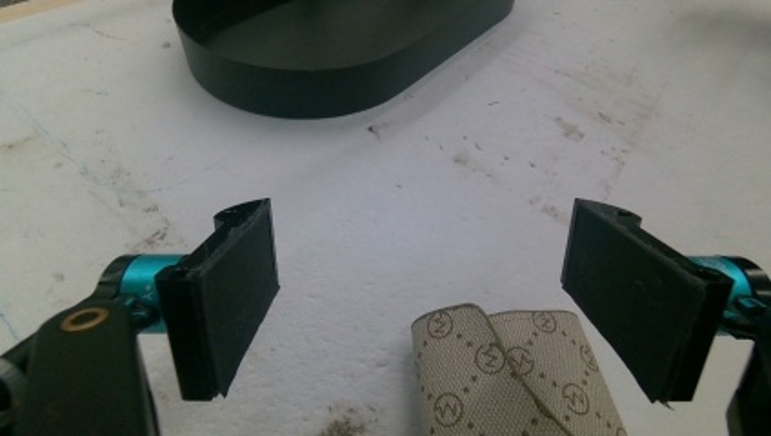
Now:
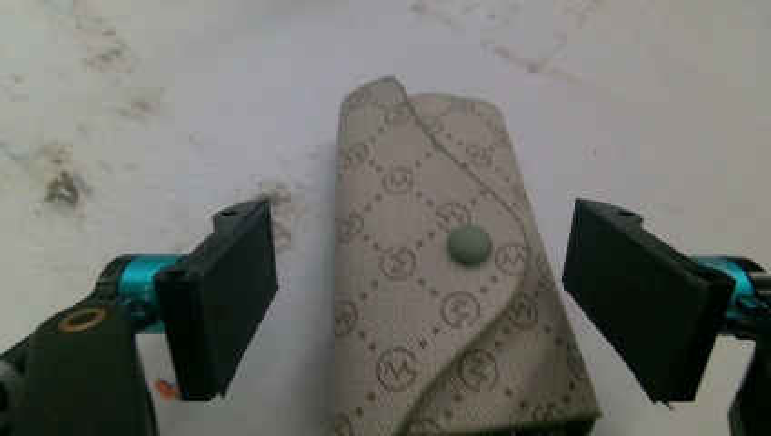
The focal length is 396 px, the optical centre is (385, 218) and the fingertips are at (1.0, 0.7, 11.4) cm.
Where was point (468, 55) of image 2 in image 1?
[518, 217]
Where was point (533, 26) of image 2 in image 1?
[575, 175]
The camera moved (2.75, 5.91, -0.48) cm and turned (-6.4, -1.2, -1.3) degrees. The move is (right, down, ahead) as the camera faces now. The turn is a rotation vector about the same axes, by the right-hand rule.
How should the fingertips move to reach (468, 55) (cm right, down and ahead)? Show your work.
In image 1: (518, 217)
Lens distortion: small
Corrected for the turn = (518, 217) rotated by (6.4, 1.2, 1.3) degrees = (529, 176)
Shift in y = 176 - 55 = 121 px
Pixels from centre = 176 - 218 = -42 px
Depth = (focal length * move down - pixels from centre * move ahead) / shift = (396 * 5.91 - (-42) * (-0.48)) / 121 = (2340.36 - 20.16) / 121 = 2320.2 / 121 = 19.2 cm
Right of the camera = (x - centre x) * depth / focal length = (468 - 385) * 19.2 / 396 = 4.0 cm
Down from the camera = (y - centre y) * depth / focal length = (55 - 218) * 19.2 / 396 = -7.9 cm
From the fingertips = (right, down, depth) - fingertips = (4.0, -7.9, 19.2) - (1.0, 0.7, 11.4) = (3.0, -8.6, 7.8) cm
Between the fingers? no
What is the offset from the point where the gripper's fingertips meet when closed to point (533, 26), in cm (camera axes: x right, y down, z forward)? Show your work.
In image 1: (575, 175)
Lens distortion: small
Corrected for the turn = (575, 175) rotated by (6.4, 1.2, 1.3) degrees = (590, 133)
Shift in y = 133 - 26 = 107 px
Pixels from centre = 133 - 218 = -85 px
Depth = (focal length * move down - pixels from centre * move ahead) / shift = (396 * 5.91 - (-85) * (-0.48)) / 107 = (2340.36 - 40.8) / 107 = 2299.56 / 107 = 21.5 cm
Right of the camera = (x - centre x) * depth / focal length = (533 - 385) * 21.5 / 396 = 8.0 cm
Down from the camera = (y - centre y) * depth / focal length = (26 - 218) * 21.5 / 396 = -10.4 cm
From the fingertips = (right, down, depth) - fingertips = (8.0, -10.4, 21.5) - (1.0, 0.7, 11.4) = (7.0, -11.1, 10.1) cm
Between the fingers? no
